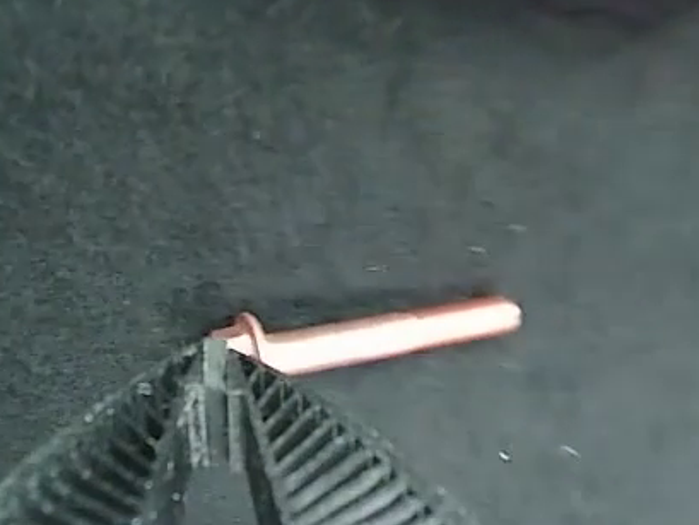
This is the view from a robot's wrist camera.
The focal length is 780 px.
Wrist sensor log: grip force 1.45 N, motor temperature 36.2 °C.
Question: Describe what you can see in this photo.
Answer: A slender, pinkish-red rod-like object lies on a dark grey surface, with bright highlights along it. Black ribbed gripper fingers come in from the bottom and meet near the object's left end. A few small pale specks are scattered on the surface.

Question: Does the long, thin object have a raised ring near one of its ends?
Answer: Yes, there is a raised ring around it near its left end.

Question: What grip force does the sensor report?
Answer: The reported grip force is 1.45 N.

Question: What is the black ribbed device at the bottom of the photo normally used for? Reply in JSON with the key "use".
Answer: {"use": "grasping and holding objects"}

Question: How far off is pixel (453, 58) from whoever took this picture? Use centimetres. Number only.
Answer: 15.6

